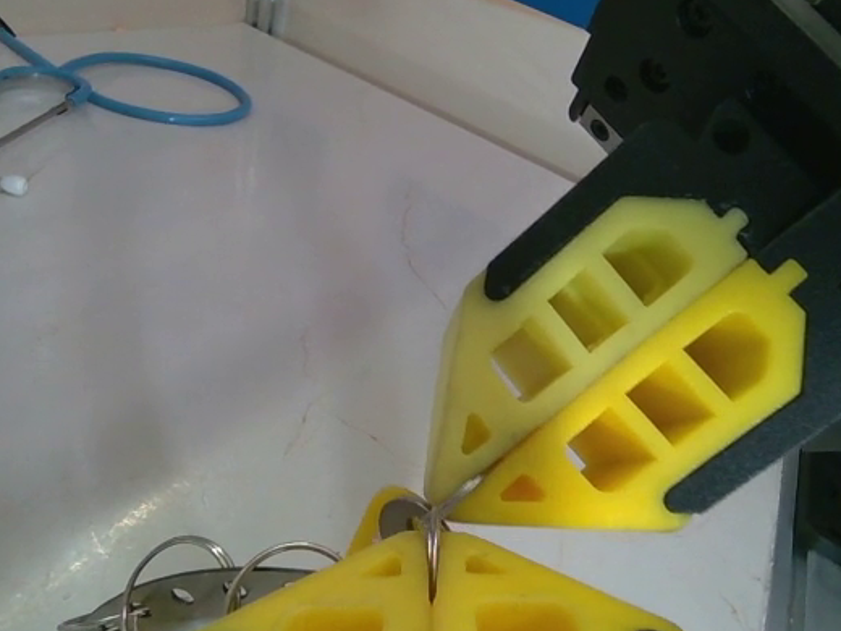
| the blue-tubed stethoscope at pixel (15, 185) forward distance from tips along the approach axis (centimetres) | 30.5 |
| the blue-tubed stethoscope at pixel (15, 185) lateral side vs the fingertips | left |
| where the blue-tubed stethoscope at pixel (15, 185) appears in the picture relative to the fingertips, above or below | above |
